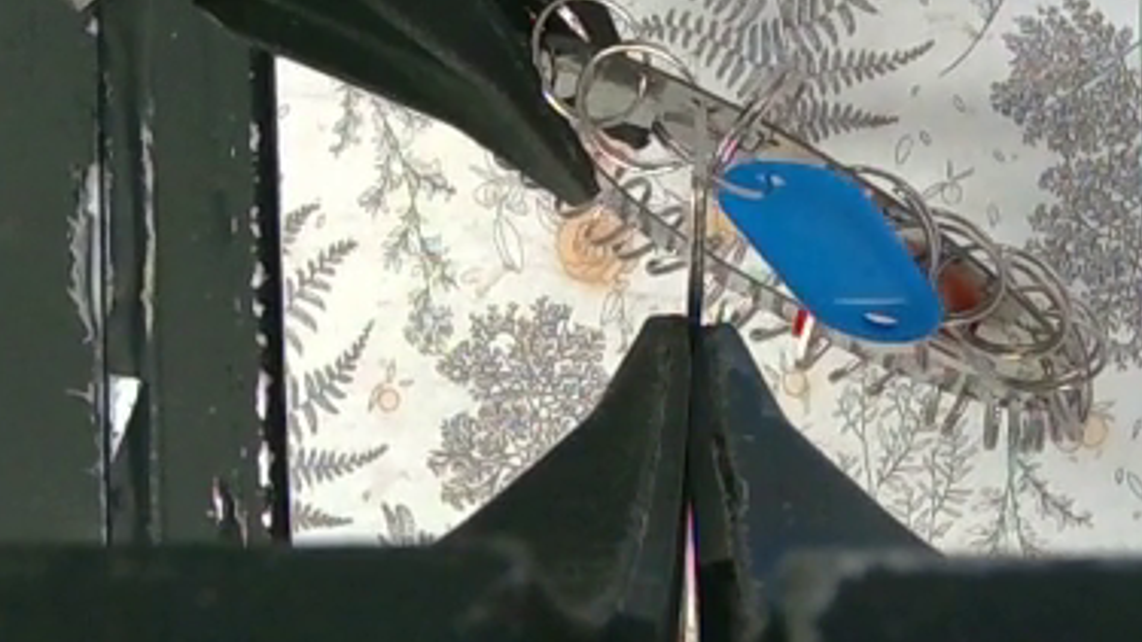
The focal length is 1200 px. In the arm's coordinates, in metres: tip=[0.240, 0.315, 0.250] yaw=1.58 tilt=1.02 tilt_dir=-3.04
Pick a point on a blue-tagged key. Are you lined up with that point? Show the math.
Blue-tagged key: pixel (805, 217)
Spot straight below the gripper: (818, 360)
Gap right in the picture ≈ 0.013 m
Gap up in the picture ≈ 0.018 m
Picture right, in the arm's axes = (cos(yaw), sin(yaw)) = (cos(1.58), sin(1.58)) = (-0.009, 1.000)
Picture up, in the arm's axes = (-sin(yaw), cos(yaw)) = (-1.000, -0.009)
Move = gap right × picture right + gap up × picture up = 0.013 × (-0.009, 1.000) + 0.018 × (-1.000, -0.009) = (-0.018, 0.013) m
Target = tip + move = (0.240, 0.315) + (-0.018, 0.013) = (0.222, 0.328) m
Distance to move = √((-0.018)² + 0.013²) = 0.022 m
Lined up (within 0.02 m)? 0.022 ≥ 0.02, so no
